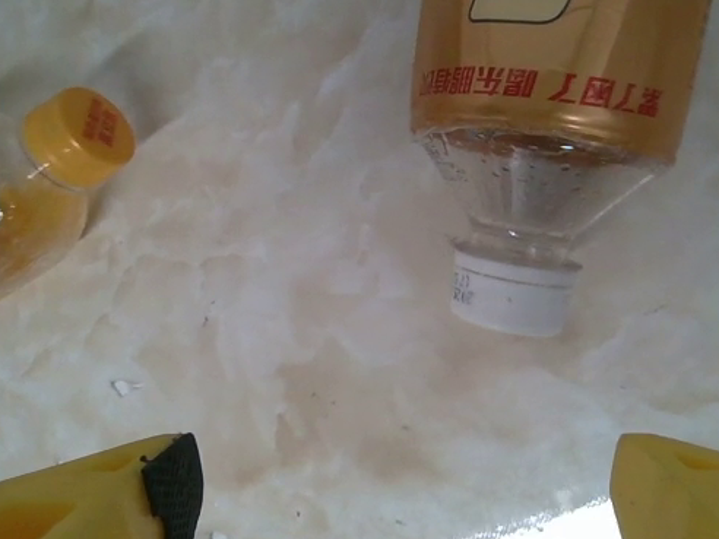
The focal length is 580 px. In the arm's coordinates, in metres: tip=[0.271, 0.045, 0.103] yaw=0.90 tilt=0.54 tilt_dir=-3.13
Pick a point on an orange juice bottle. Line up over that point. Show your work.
Orange juice bottle: pixel (566, 5)
Where the gripper would land: (509, 347)
Gap right in the picture ≈ 0.021 m
Gap up in the picture ≈ 0.081 m
Picture right, in the arm's axes = (cos(yaw), sin(yaw)) = (cos(0.90), sin(0.90)) = (0.622, 0.783)
Picture up, in the arm's axes = (-sin(yaw), cos(yaw)) = (-0.783, 0.622)
Move = gap right × picture right + gap up × picture up = 0.021 × (0.622, 0.783) + 0.081 × (-0.783, 0.622) = (-0.050, 0.067) m
Target = tip + move = (0.271, 0.045) + (-0.050, 0.067) = (0.221, 0.112) m
Distance to move = √((-0.050)² + 0.067²) = 0.084 m
Lined up before moving (within 0.02 m)? 0.084 ≥ 0.02, so no
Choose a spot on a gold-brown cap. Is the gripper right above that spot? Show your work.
Gold-brown cap: pixel (78, 136)
Where the gripper would land: (509, 347)
Gap right in the picture ≈ -0.128 m
Gap up in the picture ≈ 0.067 m
Picture right, in the arm's axes = (cos(yaw), sin(yaw)) = (cos(0.90), sin(0.90)) = (0.622, 0.783)
Picture up, in the arm's axes = (-sin(yaw), cos(yaw)) = (-0.783, 0.622)
Move = gap right × picture right + gap up × picture up = -0.128 × (0.622, 0.783) + 0.067 × (-0.783, 0.622) = (-0.132, -0.059) m
Target = tip + move = (0.271, 0.045) + (-0.132, -0.059) = (0.139, -0.014) m
Distance to move = √((-0.132)² + (-0.059)²) = 0.145 m
Lined up (within 0.02 m)? 0.145 ≥ 0.02, so no
